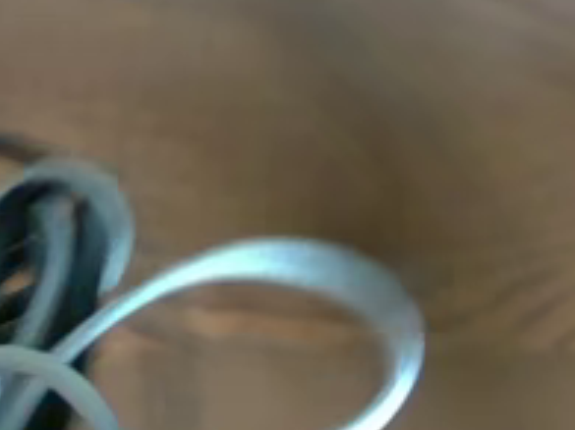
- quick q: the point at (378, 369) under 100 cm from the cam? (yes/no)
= yes
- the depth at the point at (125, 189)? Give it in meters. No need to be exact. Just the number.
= 0.49
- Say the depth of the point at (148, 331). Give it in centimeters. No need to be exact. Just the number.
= 48
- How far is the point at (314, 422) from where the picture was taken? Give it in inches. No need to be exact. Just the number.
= 21
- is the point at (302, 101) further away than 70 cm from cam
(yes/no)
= no
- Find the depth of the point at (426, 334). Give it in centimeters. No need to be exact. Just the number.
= 60
